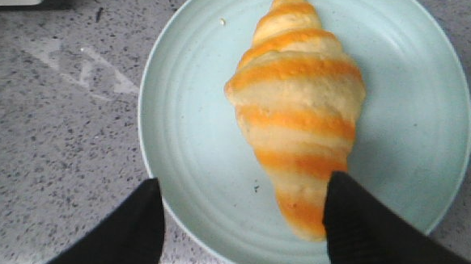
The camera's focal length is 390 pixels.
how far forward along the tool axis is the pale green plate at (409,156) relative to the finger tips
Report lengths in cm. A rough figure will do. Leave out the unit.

13

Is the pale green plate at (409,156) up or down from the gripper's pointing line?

down

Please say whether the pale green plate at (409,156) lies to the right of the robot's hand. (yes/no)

Yes

